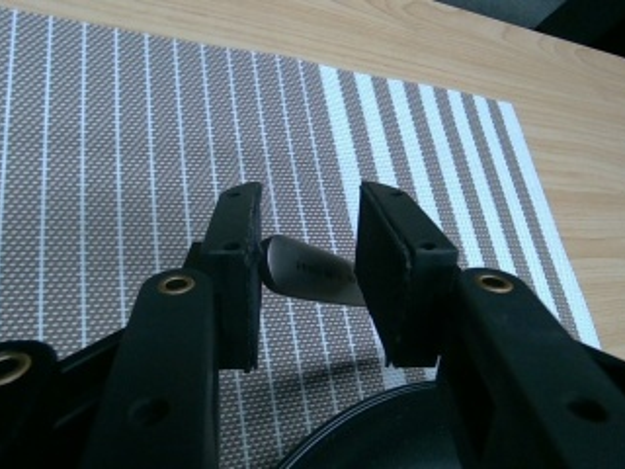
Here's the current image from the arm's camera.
**From the camera's viewpoint, is pixel [483, 170] closer in than the striped placemat seen at [116, 147]?
a: No
b: Yes**
a

**distance from camera to pixel [407, 409]?
a: 51.8 cm
b: 15.6 cm
c: 28.4 cm**
b

**Distance, the striped placemat seen at [116, 147] to pixel [465, 114]?
a: 20.8 cm
b: 37.5 cm
c: 6.4 cm
d: 11.5 cm**
a

**What's the range from the camera to pixel [377, 413]?
a: 8.8 cm
b: 14.8 cm
c: 25.1 cm**
b

**Can you estimate how far pixel [377, 413] is from pixel [483, 170]?
a: 31.6 cm
b: 16.9 cm**
b

**Am I right that pixel [47, 212] is closer to the camera than pixel [618, 255], or not?
a: No
b: Yes**
b

**Could you check which is nearer to the camera, pixel [157, 126] or pixel [465, 114]?
a: pixel [465, 114]
b: pixel [157, 126]**
b

